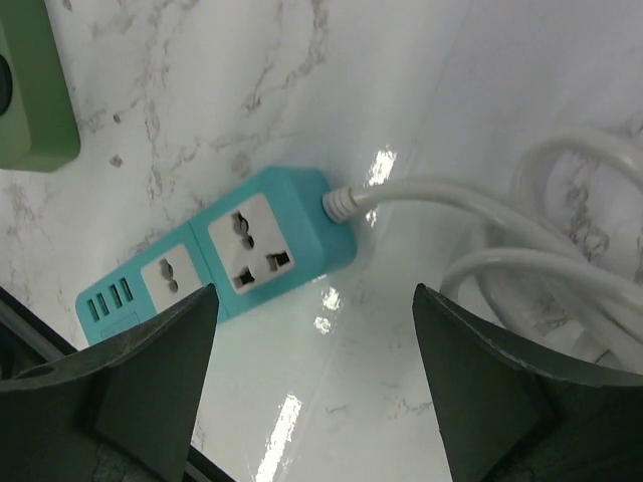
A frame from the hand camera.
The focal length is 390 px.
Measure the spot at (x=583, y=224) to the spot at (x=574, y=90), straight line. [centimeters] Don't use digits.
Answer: Five centimetres
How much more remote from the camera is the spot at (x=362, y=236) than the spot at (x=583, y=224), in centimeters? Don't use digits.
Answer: Four centimetres
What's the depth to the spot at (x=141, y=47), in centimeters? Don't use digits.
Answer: Twenty-two centimetres
